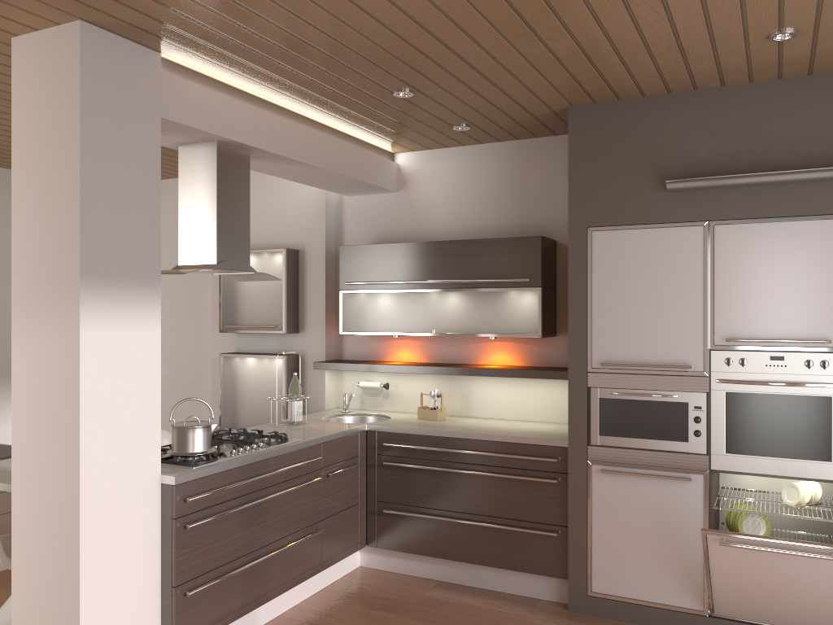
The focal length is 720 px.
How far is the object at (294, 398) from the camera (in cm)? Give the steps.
Edges: (294, 372), (294, 425)
Real span ≈ 32.5 cm
Apparent span = 425 - 372 = 53 px
Depth = focal length * real span / apparent span = 720 * 32.5 / 53 = 441.5 cm
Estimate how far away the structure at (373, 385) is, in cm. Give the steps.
Edges: (357, 384), (389, 385)
Real span ≈ 22.5 cm
Apparent span = sqrt((389 - 357)^2 + (385 - 384)^2) = 32 px
Depth = focal length * real span / apparent span = 720 * 22.5 / 32 = 506.2 cm
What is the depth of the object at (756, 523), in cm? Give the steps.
Edges: (737, 522), (770, 526)
Real span ≈ 16.6 cm
Apparent span = sqrt((770 - 737)^2 + (526 - 522)^2) = 33 px
Depth = focal length * real span / apparent span = 720 * 16.6 / 33 = 362.2 cm
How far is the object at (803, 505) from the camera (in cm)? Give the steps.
Edges: (784, 505), (822, 505)
Real span ≈ 18.8 cm
Apparent span = 822 - 784 = 38 px
Depth = focal length * real span / apparent span = 720 * 18.8 / 38 = 356.2 cm
